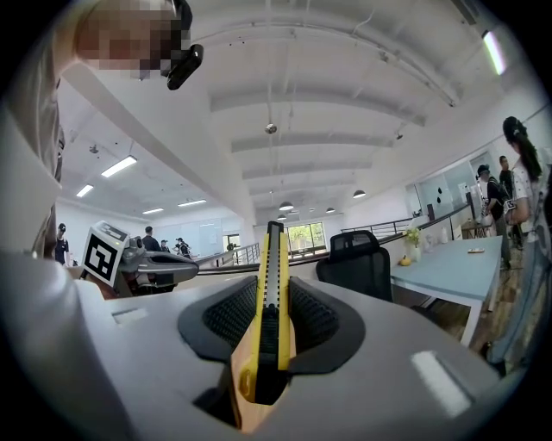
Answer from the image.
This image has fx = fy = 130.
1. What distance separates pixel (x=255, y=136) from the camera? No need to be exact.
3.04 meters
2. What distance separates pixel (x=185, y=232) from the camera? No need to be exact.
5.69 meters
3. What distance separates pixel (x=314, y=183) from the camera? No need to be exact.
6.08 meters
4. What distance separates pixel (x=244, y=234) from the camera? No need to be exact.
6.01 meters
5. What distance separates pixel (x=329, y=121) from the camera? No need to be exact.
2.67 meters
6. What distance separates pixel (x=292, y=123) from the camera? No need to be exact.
2.72 meters
